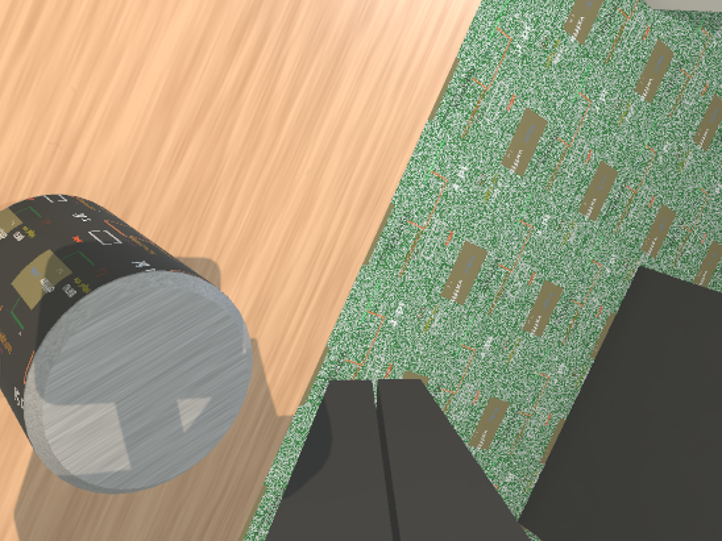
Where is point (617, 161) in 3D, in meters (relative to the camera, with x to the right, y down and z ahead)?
(0.561, -0.241, 1.786)

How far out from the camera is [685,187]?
198.0 centimetres

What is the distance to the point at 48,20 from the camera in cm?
28.5

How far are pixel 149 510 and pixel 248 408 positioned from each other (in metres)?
0.069

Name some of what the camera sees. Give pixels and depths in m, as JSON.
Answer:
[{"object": "can", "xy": [103, 344], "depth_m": 0.219}]

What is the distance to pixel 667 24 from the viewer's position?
1.743 metres

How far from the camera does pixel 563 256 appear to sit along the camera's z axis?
177.5 cm

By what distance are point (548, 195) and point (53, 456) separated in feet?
5.093

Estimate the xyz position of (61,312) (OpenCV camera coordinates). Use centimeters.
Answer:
(-8.5, 1.2, 21.5)

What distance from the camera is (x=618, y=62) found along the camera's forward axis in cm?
168.6

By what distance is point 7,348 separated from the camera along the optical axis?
0.230 metres

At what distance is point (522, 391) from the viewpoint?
72.41 inches

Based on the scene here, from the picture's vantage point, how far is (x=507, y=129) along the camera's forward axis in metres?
1.549
